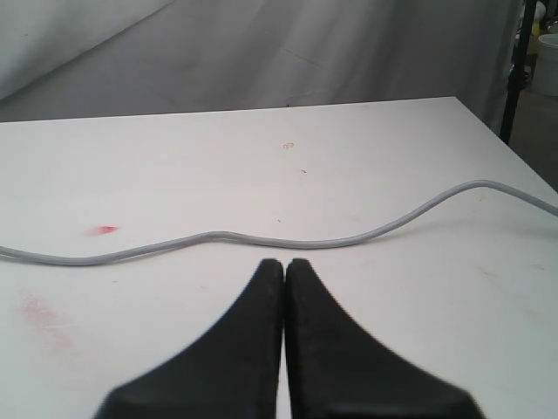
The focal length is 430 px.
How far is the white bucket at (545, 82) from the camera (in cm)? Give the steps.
True size ≈ 36.1 cm
Edges: (544, 35), (544, 94)
Size in pixels = 94 - 35 = 59 px
Distance = focal length * true size / size in pixels = 430 * 36.1 / 59 = 263.1 cm
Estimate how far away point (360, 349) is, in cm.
7.2
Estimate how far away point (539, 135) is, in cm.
223.6
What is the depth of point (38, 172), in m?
0.540
